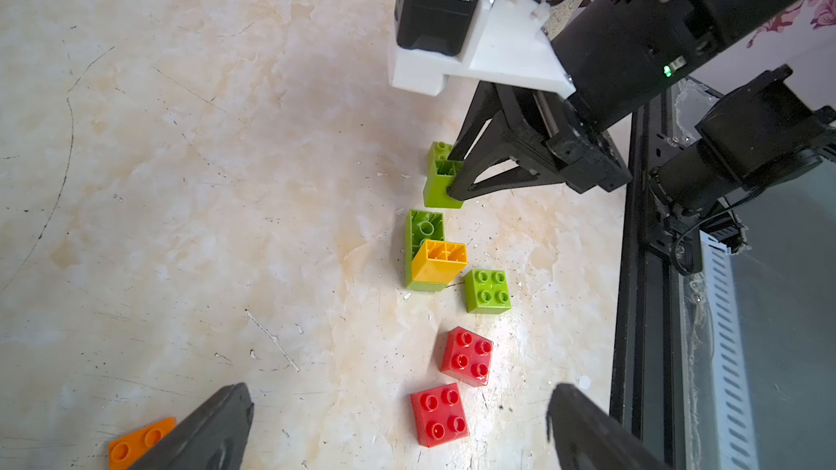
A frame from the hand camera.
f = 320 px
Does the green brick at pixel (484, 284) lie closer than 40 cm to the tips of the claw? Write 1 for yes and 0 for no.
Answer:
1
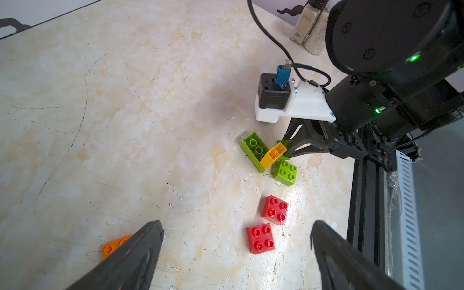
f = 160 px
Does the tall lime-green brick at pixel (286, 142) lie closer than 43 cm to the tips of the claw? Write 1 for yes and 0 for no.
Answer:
1
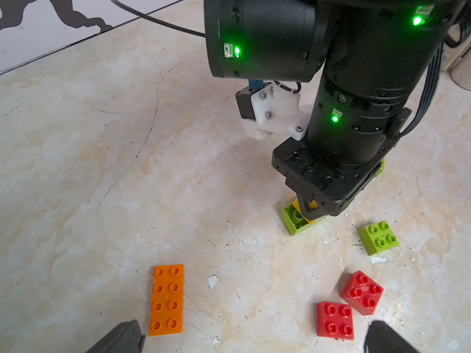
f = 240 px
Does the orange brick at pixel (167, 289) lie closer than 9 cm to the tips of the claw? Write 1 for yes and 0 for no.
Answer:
0
